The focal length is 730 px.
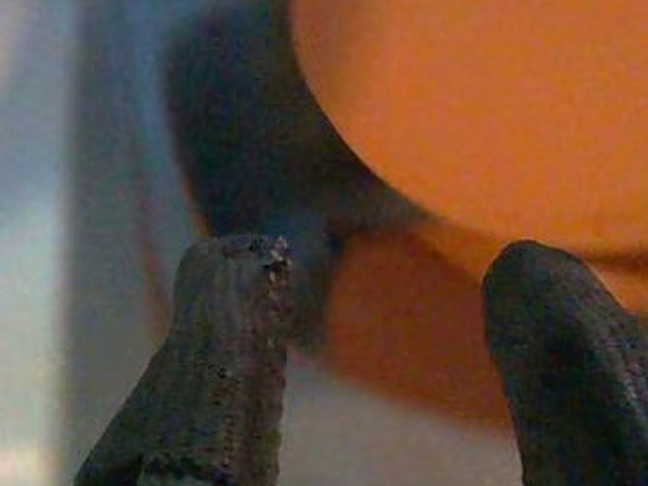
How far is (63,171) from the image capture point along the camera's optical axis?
0.243 meters

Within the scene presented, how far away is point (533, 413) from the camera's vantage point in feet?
0.274

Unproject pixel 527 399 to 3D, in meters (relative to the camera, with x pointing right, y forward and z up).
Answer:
(0.024, 0.085, -0.019)

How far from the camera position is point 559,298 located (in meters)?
0.082

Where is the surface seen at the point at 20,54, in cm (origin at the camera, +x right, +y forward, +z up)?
(-14.4, 33.9, 8.9)

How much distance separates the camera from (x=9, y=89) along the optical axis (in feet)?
1.011

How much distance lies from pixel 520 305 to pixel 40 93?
0.265m

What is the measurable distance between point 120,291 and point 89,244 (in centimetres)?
2.7

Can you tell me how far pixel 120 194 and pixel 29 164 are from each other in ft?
0.153

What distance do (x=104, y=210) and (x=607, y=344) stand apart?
17.6 centimetres

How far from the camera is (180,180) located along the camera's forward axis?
0.770 ft

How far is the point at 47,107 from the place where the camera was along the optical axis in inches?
11.30

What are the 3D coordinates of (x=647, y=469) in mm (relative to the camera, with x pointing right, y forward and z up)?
(28, 61, -20)

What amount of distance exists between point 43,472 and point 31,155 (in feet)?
0.483

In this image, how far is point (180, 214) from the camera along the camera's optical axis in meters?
0.215

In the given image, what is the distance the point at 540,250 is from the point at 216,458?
0.053m

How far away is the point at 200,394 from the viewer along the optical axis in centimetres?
6.7

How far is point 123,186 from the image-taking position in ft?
0.756
